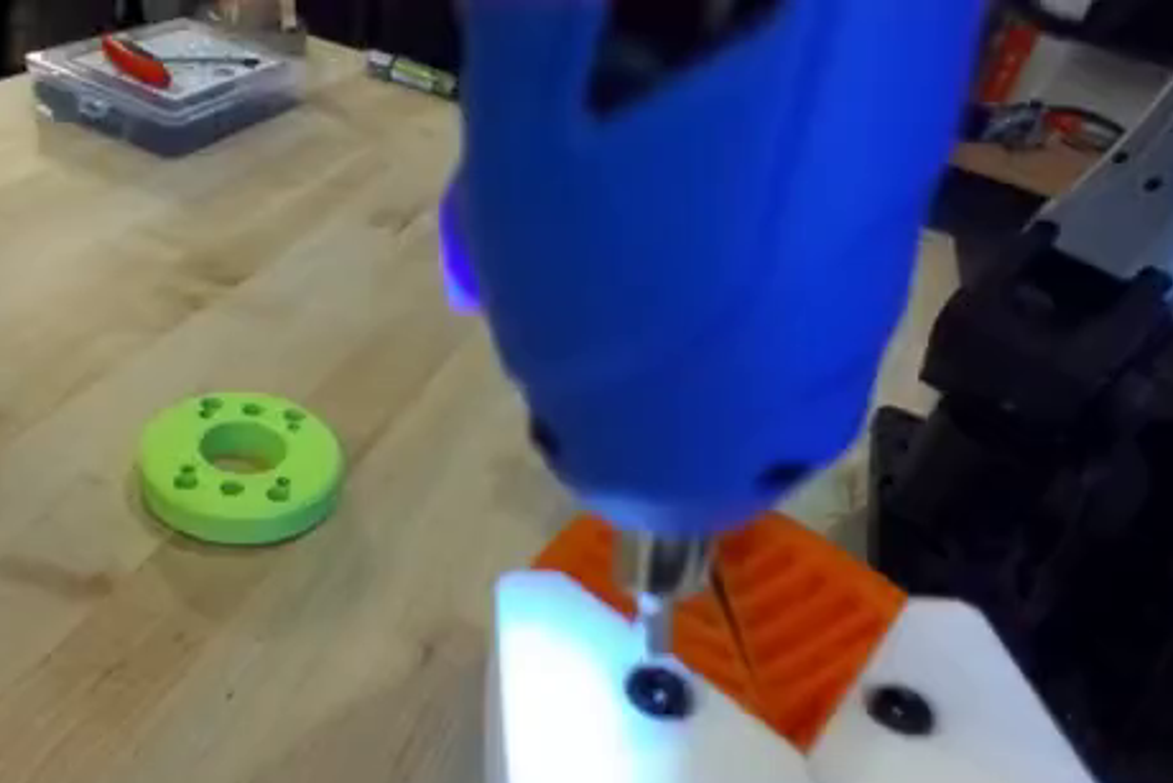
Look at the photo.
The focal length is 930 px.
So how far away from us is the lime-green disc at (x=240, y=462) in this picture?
426 millimetres

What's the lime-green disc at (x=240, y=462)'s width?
84 millimetres

